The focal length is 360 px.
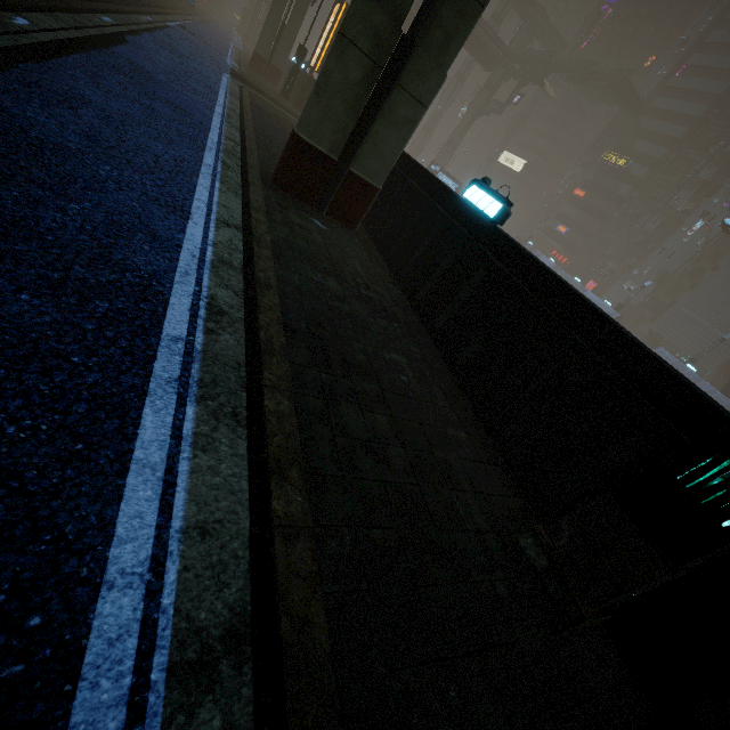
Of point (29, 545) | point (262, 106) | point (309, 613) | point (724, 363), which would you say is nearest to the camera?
point (29, 545)

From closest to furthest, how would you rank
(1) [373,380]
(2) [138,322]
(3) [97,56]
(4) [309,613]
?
(4) [309,613] → (2) [138,322] → (1) [373,380] → (3) [97,56]

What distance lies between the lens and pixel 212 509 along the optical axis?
2.17 metres

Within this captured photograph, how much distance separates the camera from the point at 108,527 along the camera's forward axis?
1815 mm

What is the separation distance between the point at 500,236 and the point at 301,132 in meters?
4.59

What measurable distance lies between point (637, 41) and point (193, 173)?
319 feet

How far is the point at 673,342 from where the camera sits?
156 feet

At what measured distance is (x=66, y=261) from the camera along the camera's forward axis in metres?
2.94

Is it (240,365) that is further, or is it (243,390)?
(240,365)

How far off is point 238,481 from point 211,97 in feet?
42.2

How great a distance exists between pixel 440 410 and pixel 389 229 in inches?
213

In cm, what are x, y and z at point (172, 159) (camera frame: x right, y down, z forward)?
(-303, -325, 575)

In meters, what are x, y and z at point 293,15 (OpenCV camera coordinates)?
(-4.85, -23.77, 24.81)

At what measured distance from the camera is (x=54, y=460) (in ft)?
6.21

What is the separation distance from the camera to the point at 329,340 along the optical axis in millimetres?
4383

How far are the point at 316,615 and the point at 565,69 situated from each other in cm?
7253

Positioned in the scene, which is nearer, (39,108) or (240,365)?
(240,365)

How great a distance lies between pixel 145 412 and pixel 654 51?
339 feet

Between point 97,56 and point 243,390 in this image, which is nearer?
point 243,390

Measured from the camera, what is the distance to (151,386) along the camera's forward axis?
254cm

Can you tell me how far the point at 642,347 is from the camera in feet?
12.6

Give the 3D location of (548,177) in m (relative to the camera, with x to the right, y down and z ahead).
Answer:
(39.78, -40.77, 79.31)

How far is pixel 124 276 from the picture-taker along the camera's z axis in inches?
126
